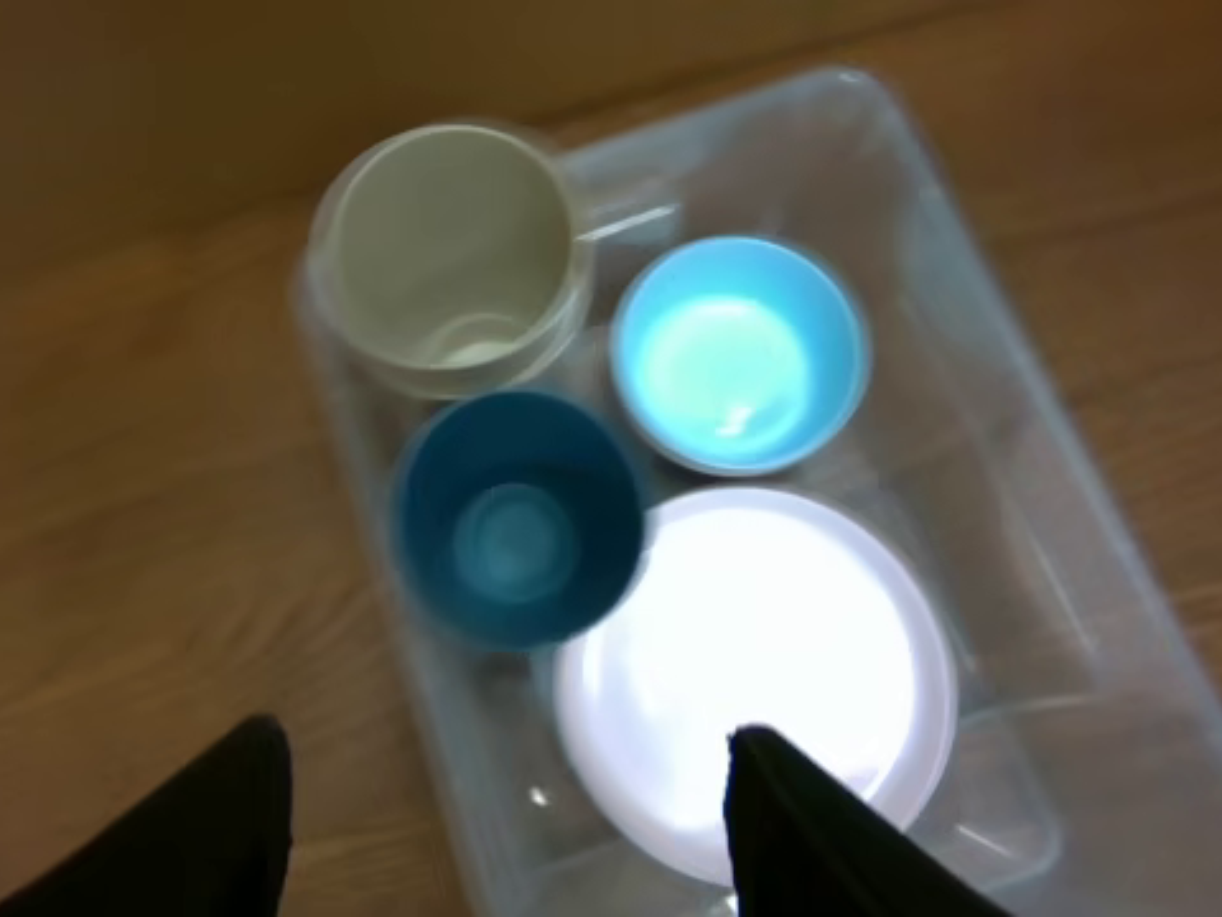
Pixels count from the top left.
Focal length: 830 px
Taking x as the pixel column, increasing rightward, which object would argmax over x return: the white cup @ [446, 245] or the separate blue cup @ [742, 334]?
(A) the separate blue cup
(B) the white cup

A

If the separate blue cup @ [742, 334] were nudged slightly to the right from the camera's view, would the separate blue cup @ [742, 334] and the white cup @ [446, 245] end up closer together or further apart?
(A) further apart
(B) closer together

A

